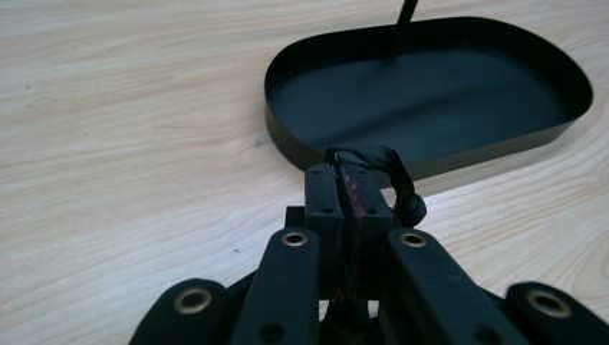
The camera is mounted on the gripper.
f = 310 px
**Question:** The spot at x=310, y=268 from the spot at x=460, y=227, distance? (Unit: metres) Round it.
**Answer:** 0.19

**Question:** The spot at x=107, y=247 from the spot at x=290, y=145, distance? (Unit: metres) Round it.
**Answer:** 0.13

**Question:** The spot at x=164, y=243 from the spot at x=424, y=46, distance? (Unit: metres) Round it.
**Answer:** 0.31

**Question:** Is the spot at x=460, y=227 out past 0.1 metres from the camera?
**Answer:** yes

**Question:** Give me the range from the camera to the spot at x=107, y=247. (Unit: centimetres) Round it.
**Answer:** 19

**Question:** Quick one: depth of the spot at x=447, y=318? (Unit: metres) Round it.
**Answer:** 0.05

